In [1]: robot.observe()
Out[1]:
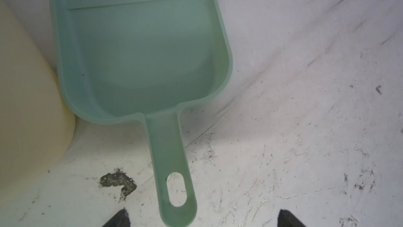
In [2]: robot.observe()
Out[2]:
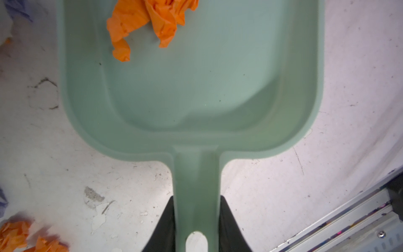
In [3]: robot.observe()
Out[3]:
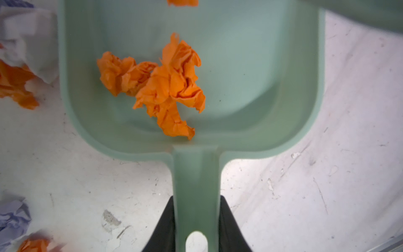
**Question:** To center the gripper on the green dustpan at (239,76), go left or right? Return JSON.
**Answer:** {"answer": "right"}

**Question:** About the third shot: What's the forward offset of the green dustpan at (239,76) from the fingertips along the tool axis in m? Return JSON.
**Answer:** {"answer_m": 0.044}

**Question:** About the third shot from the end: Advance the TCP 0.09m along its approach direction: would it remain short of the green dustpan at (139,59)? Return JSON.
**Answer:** {"answer": true}

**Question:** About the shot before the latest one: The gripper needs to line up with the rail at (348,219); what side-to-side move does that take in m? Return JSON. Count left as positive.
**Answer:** {"left_m": -0.192}

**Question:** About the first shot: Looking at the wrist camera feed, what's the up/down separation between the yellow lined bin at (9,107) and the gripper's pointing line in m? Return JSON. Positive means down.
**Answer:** {"down_m": -0.053}

